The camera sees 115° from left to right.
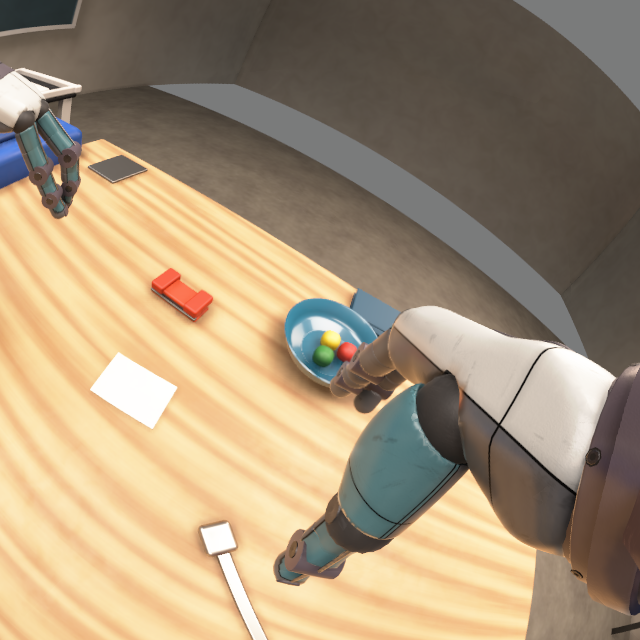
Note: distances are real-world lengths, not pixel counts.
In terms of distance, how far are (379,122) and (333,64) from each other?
1419 millimetres

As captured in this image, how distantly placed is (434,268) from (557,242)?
13.445ft

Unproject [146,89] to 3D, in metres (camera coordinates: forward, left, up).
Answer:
(3.299, 2.506, 3.329)

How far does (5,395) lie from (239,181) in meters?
2.463

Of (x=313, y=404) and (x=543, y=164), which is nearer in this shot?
(x=313, y=404)

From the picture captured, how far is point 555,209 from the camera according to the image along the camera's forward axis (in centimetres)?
451.8

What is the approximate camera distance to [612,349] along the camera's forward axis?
3.380m

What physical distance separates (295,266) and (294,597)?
0.595 meters

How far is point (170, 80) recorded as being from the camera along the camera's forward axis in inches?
147.93

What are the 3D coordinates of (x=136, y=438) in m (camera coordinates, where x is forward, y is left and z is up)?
(0.326, 0.223, -0.144)

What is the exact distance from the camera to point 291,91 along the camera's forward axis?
5.042 meters

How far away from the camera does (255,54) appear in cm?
472.5

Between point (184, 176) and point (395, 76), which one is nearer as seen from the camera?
point (184, 176)

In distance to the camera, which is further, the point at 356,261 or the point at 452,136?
the point at 452,136

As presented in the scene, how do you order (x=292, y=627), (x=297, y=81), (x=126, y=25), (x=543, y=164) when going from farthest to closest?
(x=297, y=81) > (x=543, y=164) > (x=126, y=25) > (x=292, y=627)

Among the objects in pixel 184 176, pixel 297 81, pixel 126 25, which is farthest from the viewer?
pixel 297 81

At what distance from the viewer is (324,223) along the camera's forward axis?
2.480 metres

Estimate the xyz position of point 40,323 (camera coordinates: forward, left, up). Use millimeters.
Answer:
(342, 407, -5)

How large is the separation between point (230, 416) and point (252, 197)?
2203 millimetres

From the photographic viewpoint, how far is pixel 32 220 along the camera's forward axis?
43.1cm

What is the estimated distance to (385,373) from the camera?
193 mm

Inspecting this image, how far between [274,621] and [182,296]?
47.1cm

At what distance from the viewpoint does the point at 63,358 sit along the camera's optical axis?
13.17 inches
